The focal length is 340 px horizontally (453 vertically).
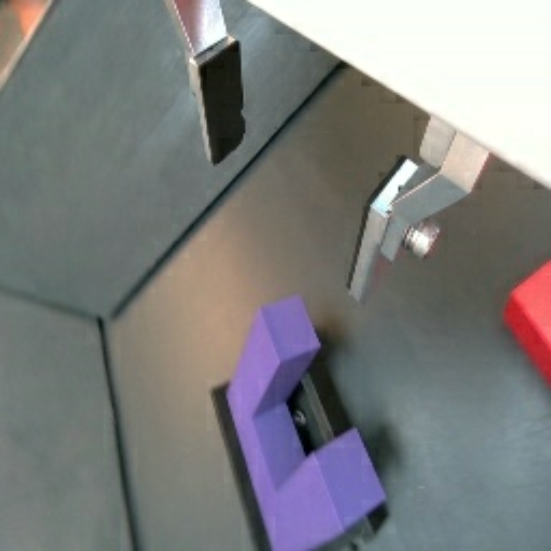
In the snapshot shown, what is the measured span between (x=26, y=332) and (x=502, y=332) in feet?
1.55

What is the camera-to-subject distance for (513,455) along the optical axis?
0.674ft

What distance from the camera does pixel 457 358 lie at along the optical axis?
0.754 ft

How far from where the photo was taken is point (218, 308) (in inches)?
13.30

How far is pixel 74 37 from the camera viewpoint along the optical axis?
1.072 feet

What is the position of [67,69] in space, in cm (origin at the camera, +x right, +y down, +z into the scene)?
(-20.3, -15.5, 33.5)

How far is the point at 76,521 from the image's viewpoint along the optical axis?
1.048 feet

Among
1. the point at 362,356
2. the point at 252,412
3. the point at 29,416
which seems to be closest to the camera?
the point at 252,412

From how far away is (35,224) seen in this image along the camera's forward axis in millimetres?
380

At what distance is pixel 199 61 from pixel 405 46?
0.09 m

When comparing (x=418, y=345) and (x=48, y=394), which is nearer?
(x=418, y=345)

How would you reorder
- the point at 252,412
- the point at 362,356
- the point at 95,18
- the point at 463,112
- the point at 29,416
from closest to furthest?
the point at 463,112 → the point at 252,412 → the point at 362,356 → the point at 95,18 → the point at 29,416

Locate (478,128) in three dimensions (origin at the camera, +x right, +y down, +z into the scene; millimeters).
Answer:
(39, -21, 63)

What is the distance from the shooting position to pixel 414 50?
6.5cm

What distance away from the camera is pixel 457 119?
65mm

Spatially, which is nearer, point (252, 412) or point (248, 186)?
point (252, 412)

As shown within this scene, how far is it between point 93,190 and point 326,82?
261 mm

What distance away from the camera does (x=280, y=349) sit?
0.637 feet

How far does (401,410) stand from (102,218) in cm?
33.4

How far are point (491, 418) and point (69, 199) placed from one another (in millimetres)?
418

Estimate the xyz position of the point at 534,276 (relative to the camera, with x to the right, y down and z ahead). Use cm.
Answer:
(13.9, 0.1, 17.4)

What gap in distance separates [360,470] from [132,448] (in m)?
0.27

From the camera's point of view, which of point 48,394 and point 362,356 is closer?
point 362,356
